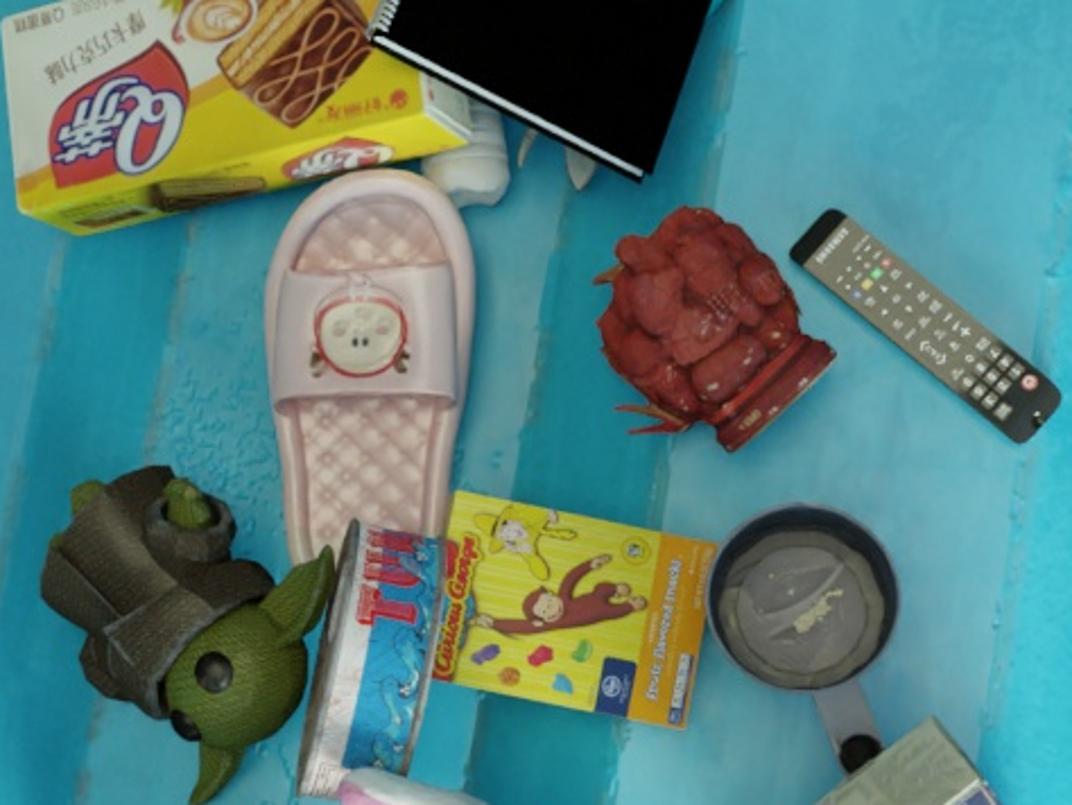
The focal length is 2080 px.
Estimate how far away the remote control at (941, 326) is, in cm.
100.0
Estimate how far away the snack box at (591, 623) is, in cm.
98.5
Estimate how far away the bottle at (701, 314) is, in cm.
98.9
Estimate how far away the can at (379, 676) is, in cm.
95.1
